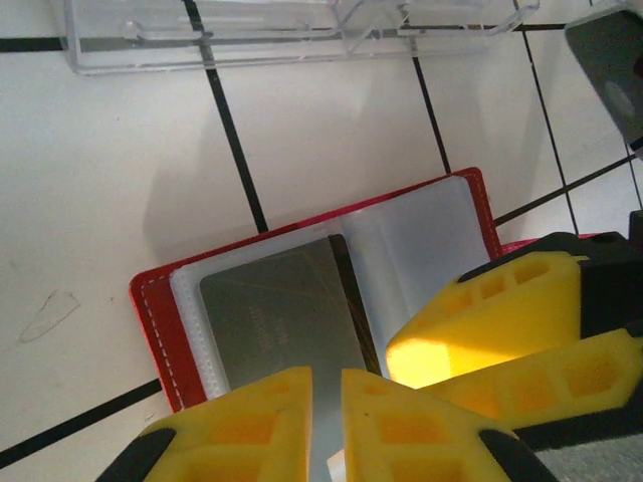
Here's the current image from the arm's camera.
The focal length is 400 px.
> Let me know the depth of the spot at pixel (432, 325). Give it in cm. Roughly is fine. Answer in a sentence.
The distance from the camera to the spot at pixel (432, 325) is 12 cm.
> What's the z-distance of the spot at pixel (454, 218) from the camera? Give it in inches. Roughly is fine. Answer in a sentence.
The z-distance from the camera to the spot at pixel (454, 218) is 7 in.
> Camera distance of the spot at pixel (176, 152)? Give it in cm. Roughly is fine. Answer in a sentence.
The spot at pixel (176, 152) lies at roughly 12 cm from the camera.
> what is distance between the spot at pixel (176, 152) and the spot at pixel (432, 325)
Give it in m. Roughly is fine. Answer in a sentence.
The straight-line distance between the spot at pixel (176, 152) and the spot at pixel (432, 325) is 0.10 m.
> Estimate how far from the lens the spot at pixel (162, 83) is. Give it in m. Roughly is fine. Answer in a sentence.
The spot at pixel (162, 83) is at a depth of 0.12 m.
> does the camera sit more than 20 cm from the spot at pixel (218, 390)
No.
